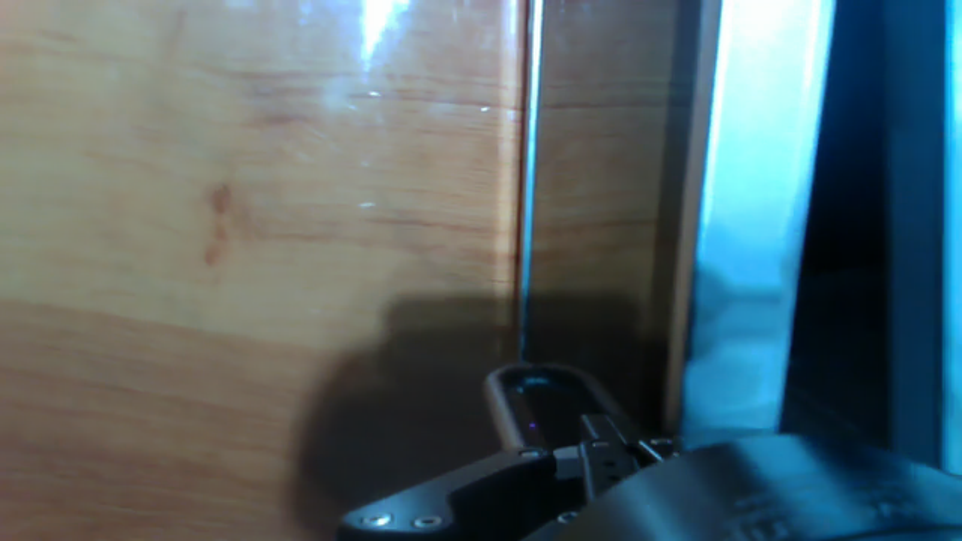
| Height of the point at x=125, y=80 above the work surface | 0.0 cm |
